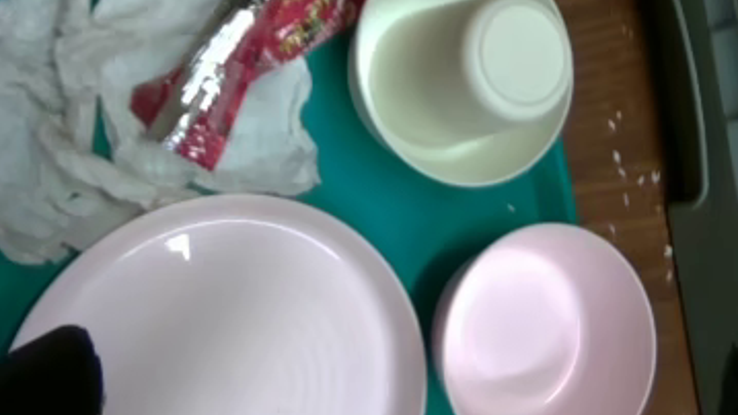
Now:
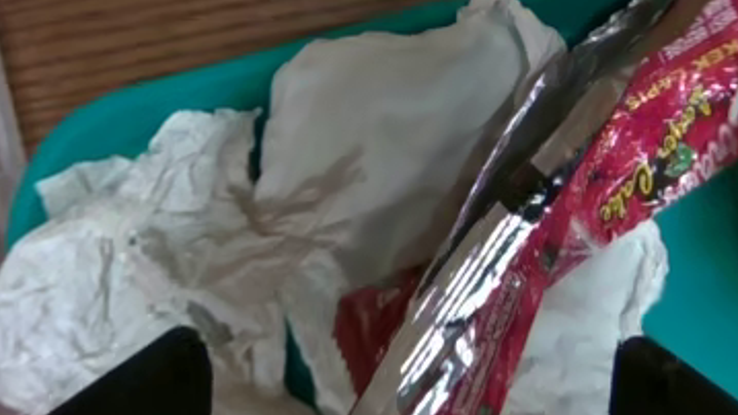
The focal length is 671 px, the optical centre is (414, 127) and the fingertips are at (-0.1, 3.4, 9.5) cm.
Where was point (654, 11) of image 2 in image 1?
out of view
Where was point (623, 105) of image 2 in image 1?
out of view
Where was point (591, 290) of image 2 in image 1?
[275, 92]
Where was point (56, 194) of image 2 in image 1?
out of view
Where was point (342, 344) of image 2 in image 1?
[135, 111]
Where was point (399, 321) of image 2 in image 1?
[175, 84]
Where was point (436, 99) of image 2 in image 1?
out of view
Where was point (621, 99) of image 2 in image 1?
out of view
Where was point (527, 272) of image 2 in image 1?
[243, 64]
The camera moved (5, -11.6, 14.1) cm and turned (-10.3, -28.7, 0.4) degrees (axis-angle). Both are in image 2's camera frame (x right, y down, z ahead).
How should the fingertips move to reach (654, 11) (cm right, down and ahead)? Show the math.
Match in image 1: out of view, so can't triangulate
Depth ≈ 13.8 cm
Right of the camera = (x - centre x) × depth / focal length = (654 - 414) × 13.8 / 671 = 4.9 cm
Down from the camera = (y - centre y) × depth / focal length = (11 - 127) × 13.8 / 671 = -2.4 cm
From the fingertips = (right, down, depth) - fingertips = (4.9, -2.4, 13.8) - (-0.1, 3.4, 9.5) = (5.0, -5.8, 4.3) cm
Between the fingers? no
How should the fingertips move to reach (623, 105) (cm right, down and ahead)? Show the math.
Match in image 1: out of view, so can't triangulate
Depth ≈ 13.2 cm
Right of the camera = (x - centre x) × depth / focal length = (623 - 414) × 13.2 / 671 = 4.1 cm
Down from the camera = (y - centre y) × depth / focal length = (105 - 127) × 13.2 / 671 = -0.4 cm
From the fingertips = (right, down, depth) - fingertips = (4.1, -0.4, 13.2) - (-0.1, 3.4, 9.5) = (4.2, -3.8, 3.7) cm
Between the fingers? no
